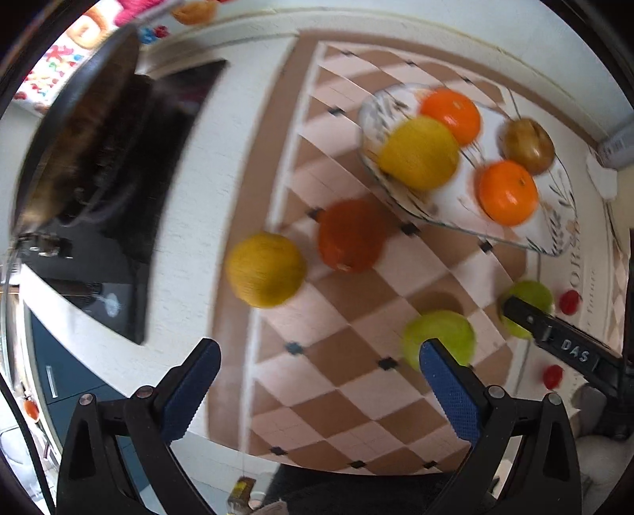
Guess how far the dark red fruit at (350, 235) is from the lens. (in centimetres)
The camera is 15.9 centimetres from the dark red fruit at (350, 235).
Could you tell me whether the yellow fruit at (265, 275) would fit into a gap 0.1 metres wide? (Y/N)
Y
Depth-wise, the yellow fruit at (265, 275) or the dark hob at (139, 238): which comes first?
The yellow fruit is nearer.
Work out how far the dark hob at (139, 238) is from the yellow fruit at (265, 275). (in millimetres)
It comes to 191 millimetres.
